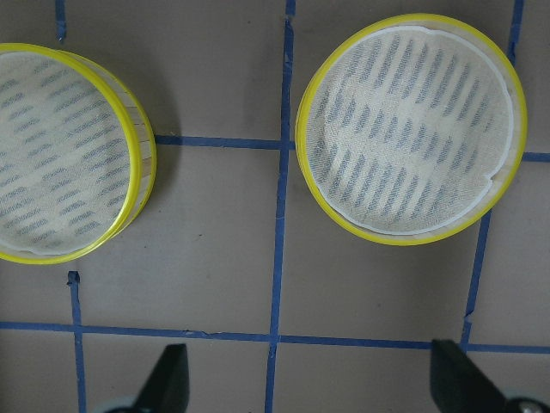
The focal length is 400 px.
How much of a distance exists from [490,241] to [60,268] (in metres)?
0.512

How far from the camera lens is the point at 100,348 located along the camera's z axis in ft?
1.650

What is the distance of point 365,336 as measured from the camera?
1.624 feet

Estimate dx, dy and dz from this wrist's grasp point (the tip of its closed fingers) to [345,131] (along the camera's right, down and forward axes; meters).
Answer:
(0.060, -0.137, 0.260)

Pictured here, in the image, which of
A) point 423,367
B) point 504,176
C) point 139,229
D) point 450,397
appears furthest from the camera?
point 423,367

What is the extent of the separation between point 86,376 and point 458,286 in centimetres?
48.0

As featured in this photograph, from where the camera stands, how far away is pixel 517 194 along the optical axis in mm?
456

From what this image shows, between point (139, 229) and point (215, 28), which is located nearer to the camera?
point (215, 28)

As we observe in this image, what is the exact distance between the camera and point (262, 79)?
1.418 feet

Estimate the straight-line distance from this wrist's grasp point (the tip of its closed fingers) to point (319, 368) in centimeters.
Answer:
37.7

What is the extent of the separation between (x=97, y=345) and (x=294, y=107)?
1.245 feet

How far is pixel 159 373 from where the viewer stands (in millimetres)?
123

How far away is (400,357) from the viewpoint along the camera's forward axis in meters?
0.500

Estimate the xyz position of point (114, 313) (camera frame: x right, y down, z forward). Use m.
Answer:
(-0.200, 0.132, 0.493)

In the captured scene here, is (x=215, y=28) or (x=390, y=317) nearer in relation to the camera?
(x=215, y=28)

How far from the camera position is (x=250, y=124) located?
0.442m

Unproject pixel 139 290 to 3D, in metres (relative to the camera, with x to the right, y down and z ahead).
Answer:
(-0.167, 0.102, 0.486)

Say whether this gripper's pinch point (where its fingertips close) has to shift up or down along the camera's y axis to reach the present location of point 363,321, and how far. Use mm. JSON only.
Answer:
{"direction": "down", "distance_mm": 83}

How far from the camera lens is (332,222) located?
466mm

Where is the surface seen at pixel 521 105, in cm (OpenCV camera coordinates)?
(23.1, -9.6, 37.6)

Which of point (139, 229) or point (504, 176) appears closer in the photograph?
point (504, 176)

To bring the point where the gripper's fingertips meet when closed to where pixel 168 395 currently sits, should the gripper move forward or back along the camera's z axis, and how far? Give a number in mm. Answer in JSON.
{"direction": "back", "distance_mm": 41}

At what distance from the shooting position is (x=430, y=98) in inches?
16.26

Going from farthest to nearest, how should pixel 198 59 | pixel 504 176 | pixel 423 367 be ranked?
pixel 423 367, pixel 198 59, pixel 504 176

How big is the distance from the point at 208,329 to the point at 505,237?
37.2cm

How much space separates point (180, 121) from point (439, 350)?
1.224ft
